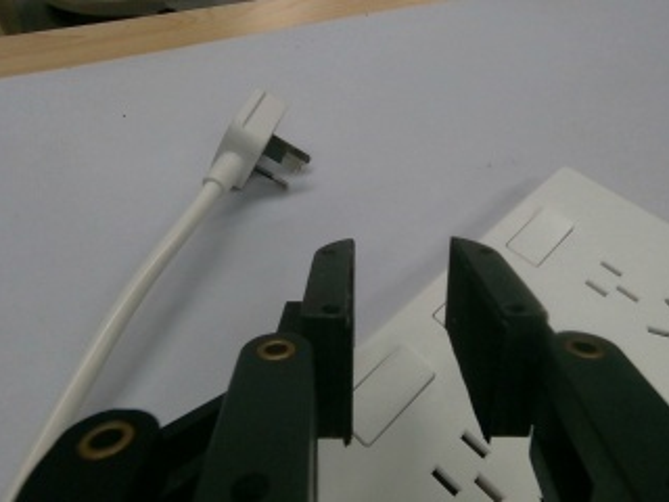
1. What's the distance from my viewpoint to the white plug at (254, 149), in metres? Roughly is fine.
0.19 m
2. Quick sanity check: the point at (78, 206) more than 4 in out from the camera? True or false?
true
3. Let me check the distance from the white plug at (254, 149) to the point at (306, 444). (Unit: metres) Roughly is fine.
0.15 m
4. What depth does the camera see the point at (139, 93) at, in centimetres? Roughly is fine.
26 cm
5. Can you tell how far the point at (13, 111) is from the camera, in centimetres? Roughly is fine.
24 cm
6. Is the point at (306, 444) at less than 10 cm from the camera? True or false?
true
